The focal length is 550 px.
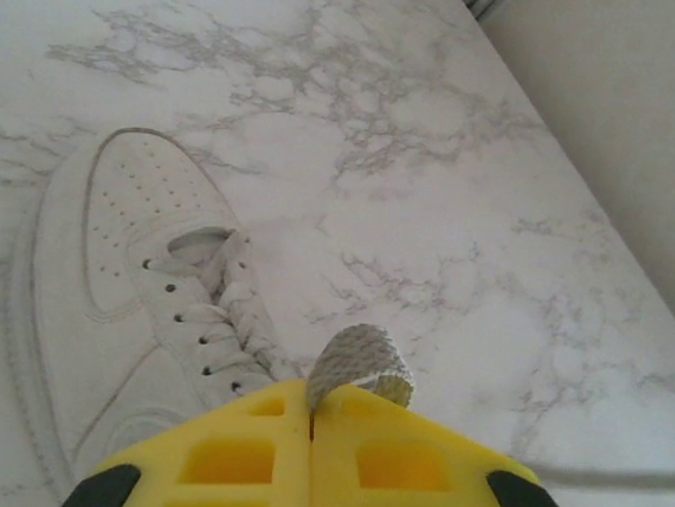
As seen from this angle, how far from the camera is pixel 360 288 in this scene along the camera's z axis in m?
0.35

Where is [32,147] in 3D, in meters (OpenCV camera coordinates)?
(-0.156, -0.054, 0.267)

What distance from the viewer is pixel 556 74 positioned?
700 mm

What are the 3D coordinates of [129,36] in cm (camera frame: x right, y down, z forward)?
(-13.6, -14.2, 34.4)

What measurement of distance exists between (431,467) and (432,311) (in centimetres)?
31.6

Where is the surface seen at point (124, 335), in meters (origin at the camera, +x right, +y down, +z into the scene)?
(-0.078, 0.030, 0.194)

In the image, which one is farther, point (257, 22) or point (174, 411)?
point (257, 22)

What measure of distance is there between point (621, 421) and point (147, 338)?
0.40 meters

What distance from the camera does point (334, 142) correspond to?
412mm

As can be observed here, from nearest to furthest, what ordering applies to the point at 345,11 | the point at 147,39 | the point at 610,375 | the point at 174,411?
the point at 174,411, the point at 147,39, the point at 610,375, the point at 345,11

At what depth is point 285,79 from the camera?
1.364ft

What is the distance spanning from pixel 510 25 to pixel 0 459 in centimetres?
74.8

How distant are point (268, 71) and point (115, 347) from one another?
0.913ft

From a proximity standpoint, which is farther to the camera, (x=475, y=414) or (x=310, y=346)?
(x=475, y=414)

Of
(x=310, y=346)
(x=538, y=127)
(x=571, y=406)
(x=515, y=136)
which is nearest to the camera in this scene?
(x=310, y=346)

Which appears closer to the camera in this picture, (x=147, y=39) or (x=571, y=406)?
(x=147, y=39)

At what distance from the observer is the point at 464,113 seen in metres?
0.56

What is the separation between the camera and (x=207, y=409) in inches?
6.81

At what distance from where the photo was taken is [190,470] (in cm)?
6.9

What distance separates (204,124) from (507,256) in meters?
0.28

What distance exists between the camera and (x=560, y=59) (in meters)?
0.69

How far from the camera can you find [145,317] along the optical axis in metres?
0.20

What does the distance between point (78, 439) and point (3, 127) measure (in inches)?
6.80
